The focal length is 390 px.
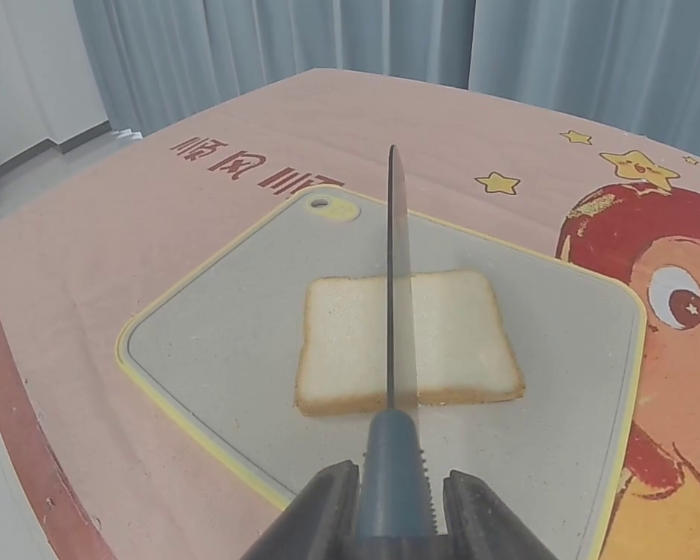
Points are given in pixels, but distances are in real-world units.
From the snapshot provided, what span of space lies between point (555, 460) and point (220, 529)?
0.460 ft

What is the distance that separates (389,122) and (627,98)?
27.26 inches

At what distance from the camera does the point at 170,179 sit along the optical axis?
1.174 ft

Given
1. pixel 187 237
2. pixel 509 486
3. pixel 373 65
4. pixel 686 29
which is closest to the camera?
pixel 509 486

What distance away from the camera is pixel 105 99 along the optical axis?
8.288 ft

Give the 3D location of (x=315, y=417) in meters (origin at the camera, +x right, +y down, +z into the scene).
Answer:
(-0.016, 0.061, 0.169)

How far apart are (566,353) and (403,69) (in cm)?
106.4

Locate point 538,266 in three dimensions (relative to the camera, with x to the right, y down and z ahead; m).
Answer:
(0.116, -0.008, 0.221)

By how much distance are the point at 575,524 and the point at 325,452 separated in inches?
4.16

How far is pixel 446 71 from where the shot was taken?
92.6cm

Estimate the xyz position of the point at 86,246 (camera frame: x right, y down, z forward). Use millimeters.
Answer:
(-220, -27, 292)

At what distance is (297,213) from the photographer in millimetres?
287

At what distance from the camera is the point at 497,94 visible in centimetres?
87.9

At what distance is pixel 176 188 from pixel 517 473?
0.348 meters

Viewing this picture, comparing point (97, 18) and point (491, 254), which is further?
point (97, 18)

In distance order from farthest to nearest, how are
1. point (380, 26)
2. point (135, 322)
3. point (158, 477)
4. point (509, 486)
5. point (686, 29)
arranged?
point (380, 26), point (686, 29), point (135, 322), point (158, 477), point (509, 486)

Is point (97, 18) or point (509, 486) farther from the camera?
point (97, 18)

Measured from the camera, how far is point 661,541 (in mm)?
106

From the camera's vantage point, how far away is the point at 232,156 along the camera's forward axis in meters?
0.380

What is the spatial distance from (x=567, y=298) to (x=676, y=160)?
11.99 inches

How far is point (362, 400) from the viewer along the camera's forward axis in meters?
0.163

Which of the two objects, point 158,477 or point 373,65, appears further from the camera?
point 373,65

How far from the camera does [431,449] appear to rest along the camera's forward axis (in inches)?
5.95
